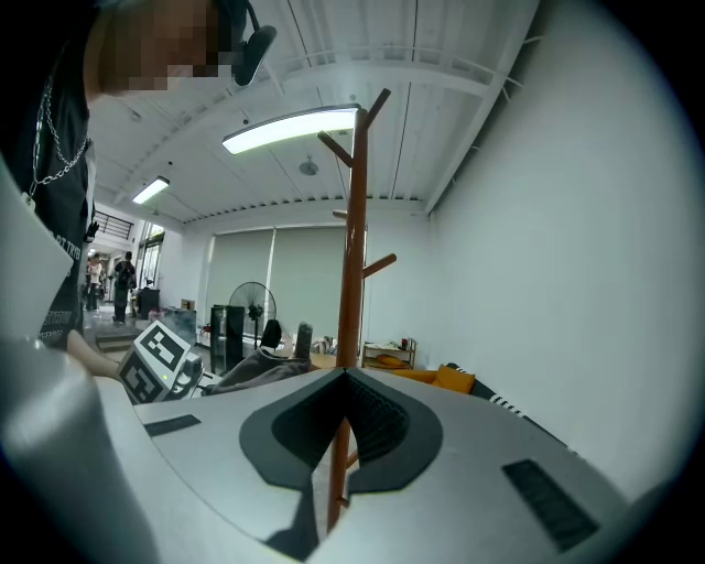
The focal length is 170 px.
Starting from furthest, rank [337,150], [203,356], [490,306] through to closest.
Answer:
[203,356] → [490,306] → [337,150]

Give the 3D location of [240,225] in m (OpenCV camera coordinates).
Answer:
(-2.212, -1.198, 2.863)

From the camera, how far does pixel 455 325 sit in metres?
1.63

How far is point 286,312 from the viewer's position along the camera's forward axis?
107.00 inches

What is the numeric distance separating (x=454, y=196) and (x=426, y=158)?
0.57m

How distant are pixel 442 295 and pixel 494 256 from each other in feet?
3.36

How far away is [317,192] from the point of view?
2.36 meters

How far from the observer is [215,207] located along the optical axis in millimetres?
2540

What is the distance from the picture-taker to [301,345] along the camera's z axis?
0.631 feet

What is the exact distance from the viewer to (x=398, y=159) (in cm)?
162.7

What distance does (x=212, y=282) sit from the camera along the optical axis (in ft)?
9.76

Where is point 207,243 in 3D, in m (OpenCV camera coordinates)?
(-3.155, -0.905, 2.929)

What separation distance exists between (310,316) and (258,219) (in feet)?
6.89

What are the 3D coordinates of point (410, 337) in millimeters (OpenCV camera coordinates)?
(847, 757, 2262)

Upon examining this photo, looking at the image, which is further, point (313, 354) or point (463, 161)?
point (313, 354)

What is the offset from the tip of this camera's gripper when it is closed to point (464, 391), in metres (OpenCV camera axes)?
(0.935, 0.824, 0.969)

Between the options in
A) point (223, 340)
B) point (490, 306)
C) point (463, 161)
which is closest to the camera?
point (490, 306)

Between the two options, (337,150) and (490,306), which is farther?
(490,306)

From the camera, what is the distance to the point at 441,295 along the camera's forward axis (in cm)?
207.7

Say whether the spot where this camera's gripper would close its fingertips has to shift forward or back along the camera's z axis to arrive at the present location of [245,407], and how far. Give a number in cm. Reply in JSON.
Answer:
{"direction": "back", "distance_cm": 4.6}

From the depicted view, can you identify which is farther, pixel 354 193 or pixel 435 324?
pixel 435 324

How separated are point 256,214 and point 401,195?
2.59 meters

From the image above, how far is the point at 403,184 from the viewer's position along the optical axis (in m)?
2.07

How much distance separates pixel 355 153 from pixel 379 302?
7.316 ft

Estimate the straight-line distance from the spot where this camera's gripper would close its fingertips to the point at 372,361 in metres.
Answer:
2.27

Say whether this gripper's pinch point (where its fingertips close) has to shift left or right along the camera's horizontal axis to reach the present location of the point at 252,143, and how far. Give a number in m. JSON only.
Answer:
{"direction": "left", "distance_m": 0.820}

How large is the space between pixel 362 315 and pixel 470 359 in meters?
1.50
